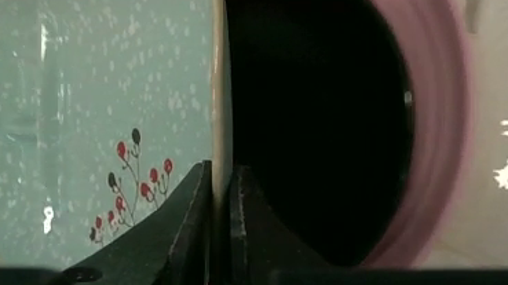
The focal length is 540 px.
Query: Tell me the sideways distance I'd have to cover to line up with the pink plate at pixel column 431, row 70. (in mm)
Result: right: 77
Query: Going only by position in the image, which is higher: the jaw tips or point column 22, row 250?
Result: the jaw tips
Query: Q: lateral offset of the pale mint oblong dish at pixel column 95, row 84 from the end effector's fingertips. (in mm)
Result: left: 53
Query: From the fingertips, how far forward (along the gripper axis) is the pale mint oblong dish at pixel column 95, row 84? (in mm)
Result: 64
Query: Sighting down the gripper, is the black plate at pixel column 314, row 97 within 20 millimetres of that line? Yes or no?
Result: no
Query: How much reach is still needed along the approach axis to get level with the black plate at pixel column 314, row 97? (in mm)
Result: 65
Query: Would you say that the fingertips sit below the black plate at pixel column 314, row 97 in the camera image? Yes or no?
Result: yes
